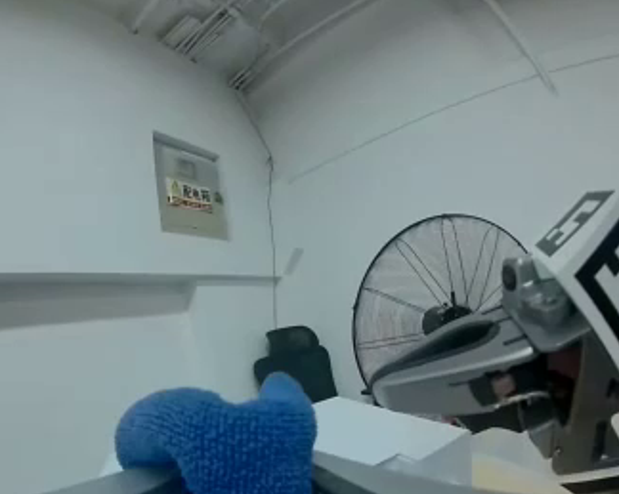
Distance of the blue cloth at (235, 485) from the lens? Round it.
Approximately 0.05 m
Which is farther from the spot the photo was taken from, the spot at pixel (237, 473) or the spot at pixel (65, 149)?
The spot at pixel (65, 149)
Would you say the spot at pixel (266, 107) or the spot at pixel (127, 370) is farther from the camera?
The spot at pixel (266, 107)
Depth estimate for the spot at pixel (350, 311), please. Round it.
Approximately 1.66 m
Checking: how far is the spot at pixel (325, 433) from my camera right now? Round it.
Approximately 0.35 m
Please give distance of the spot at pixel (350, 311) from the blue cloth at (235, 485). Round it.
Approximately 1.66 m
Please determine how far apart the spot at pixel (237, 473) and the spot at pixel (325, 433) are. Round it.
Approximately 0.37 m
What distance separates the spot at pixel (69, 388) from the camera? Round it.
Approximately 0.73 m
